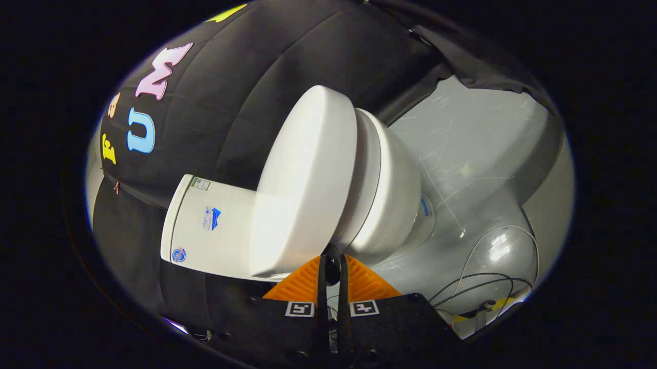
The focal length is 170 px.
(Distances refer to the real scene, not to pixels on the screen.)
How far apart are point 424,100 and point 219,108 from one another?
103.3cm

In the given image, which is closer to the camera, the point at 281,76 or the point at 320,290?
the point at 320,290

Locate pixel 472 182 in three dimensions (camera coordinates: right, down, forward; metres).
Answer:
(0.460, -0.018, 0.398)

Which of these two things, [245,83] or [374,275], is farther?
[245,83]

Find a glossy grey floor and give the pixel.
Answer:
(477, 154)

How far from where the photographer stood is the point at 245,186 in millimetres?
969

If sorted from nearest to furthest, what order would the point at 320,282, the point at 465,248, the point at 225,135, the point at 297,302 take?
the point at 297,302
the point at 320,282
the point at 465,248
the point at 225,135

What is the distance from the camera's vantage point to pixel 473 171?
1.319ft

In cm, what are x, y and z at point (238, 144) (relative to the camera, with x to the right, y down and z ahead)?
(-49.0, -25.0, 72.8)

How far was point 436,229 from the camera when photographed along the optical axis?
0.465 m

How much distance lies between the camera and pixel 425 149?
605mm

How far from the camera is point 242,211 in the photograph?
0.503m

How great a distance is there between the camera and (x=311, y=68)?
51.3 centimetres

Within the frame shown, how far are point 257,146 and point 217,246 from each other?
603 millimetres

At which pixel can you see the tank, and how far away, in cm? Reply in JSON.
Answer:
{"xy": [210, 225], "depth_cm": 39.7}

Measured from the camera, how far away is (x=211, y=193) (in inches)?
18.45

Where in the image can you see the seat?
[367, 173]

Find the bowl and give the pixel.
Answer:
(397, 200)

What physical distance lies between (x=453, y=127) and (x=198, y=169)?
4.467 feet

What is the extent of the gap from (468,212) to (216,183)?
87.9 centimetres

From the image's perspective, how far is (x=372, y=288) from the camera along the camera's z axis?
8.4cm
